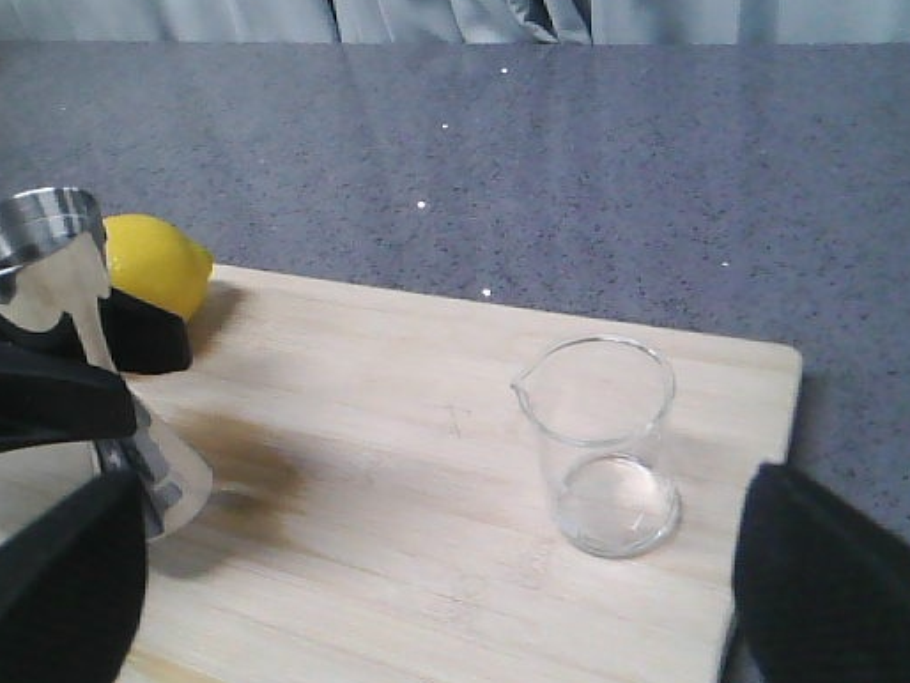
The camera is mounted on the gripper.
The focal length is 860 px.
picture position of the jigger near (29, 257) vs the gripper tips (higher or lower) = higher
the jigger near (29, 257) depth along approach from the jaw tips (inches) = 6.0
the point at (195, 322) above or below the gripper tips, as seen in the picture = above
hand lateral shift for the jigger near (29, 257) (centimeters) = 12.6 left
